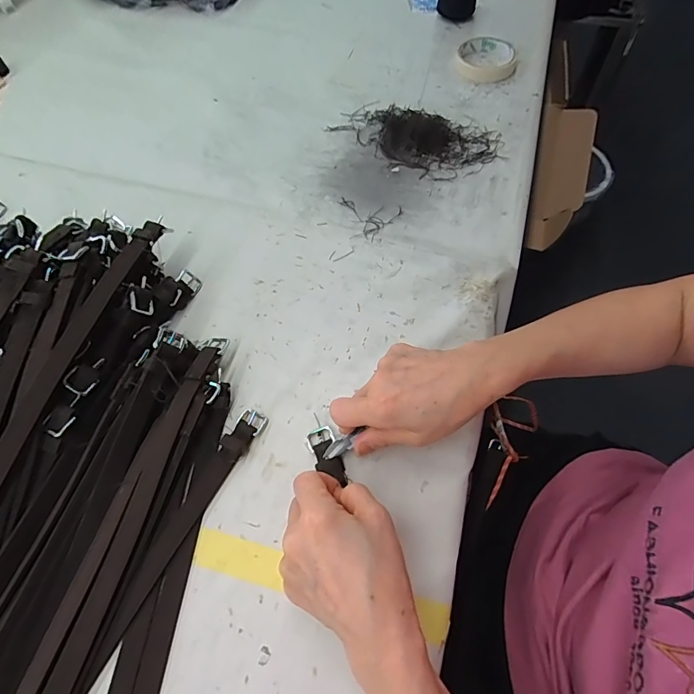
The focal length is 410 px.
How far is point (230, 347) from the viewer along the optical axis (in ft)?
1.247

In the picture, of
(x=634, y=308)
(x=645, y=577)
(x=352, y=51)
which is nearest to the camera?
(x=645, y=577)

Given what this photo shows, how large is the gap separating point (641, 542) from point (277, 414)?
0.894 feet

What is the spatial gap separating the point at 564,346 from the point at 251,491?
0.863ft

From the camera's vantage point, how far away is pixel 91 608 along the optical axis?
285mm

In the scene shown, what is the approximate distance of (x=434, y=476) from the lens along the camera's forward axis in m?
0.322

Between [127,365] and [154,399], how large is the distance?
0.170ft

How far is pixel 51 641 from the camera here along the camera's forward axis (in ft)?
0.906

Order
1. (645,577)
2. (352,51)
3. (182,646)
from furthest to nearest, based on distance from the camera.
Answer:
(352,51) > (182,646) > (645,577)

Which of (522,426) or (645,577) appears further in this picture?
(522,426)

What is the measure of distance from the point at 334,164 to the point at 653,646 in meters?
0.506

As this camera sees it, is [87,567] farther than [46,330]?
No

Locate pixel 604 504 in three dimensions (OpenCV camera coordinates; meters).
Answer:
(0.227, 0.138, 0.361)

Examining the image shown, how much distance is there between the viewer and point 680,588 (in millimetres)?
223

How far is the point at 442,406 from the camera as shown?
283mm

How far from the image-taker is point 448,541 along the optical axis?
0.306 metres

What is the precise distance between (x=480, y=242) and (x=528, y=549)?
11.88 inches

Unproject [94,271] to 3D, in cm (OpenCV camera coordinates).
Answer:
(-21.3, -6.4, 35.0)

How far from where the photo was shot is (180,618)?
0.289 meters

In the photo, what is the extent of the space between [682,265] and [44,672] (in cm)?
215.5

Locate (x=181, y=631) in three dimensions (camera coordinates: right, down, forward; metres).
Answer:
(-0.111, 0.192, 0.286)

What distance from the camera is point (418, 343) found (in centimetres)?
37.9

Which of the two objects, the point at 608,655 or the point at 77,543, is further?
the point at 77,543
